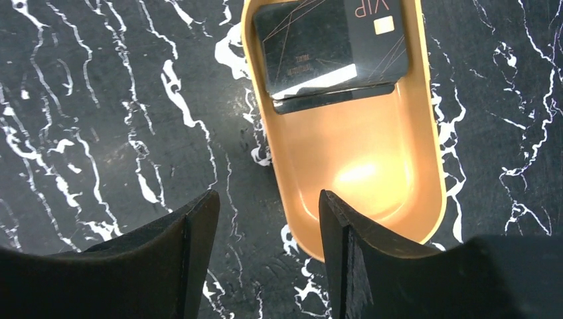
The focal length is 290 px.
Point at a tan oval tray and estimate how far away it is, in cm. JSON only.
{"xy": [354, 147], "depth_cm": 21.5}
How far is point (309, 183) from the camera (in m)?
0.224
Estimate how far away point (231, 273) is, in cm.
24.9
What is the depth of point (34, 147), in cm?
23.7
